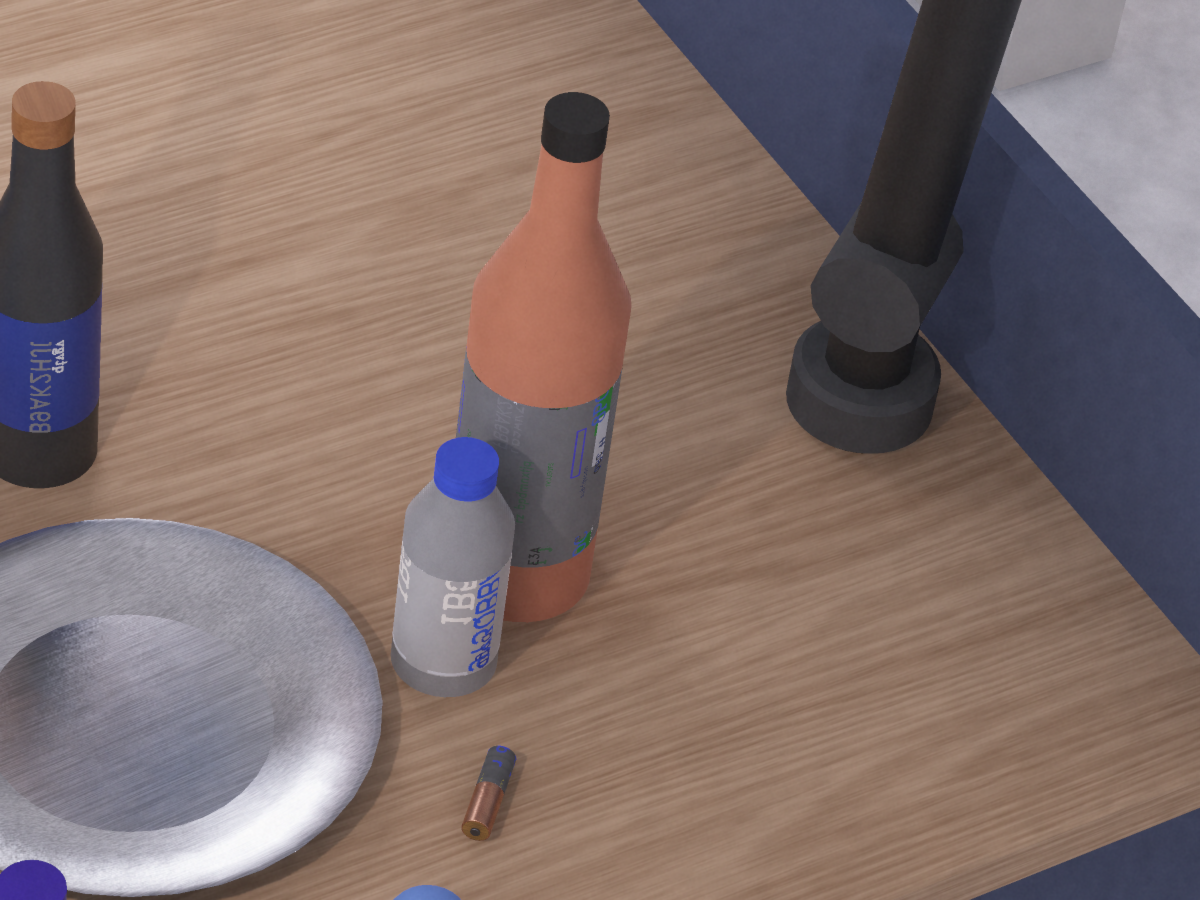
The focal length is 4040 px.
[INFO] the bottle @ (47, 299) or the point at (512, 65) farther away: the point at (512, 65)
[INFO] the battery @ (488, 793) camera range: 6 ft
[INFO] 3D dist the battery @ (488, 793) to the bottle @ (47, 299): 1 ft
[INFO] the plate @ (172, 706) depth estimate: 6 ft
